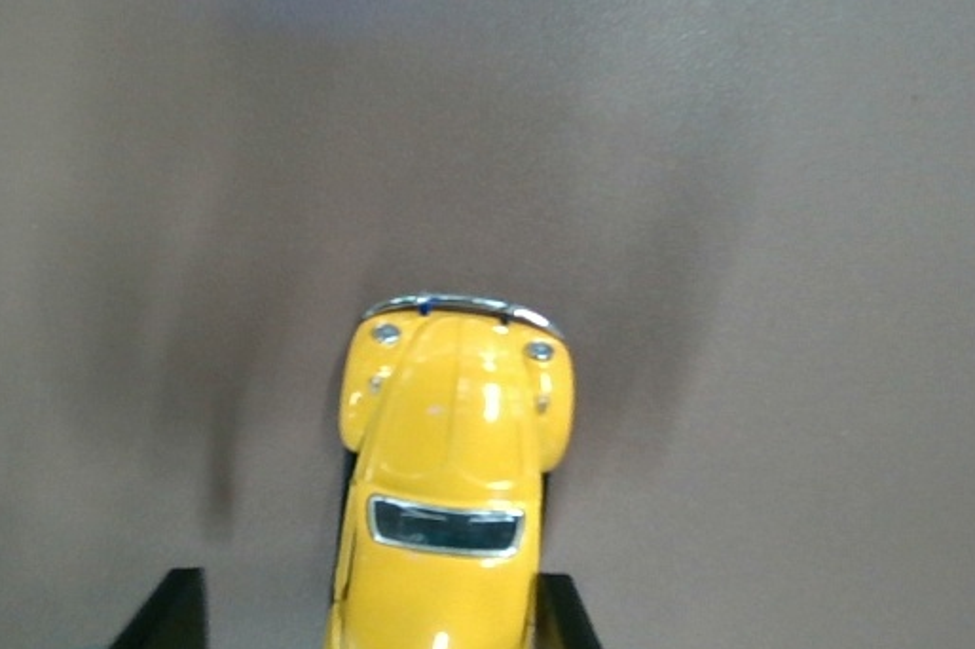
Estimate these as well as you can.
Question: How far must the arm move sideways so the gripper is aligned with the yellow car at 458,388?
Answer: Right: 1.8 centimetres

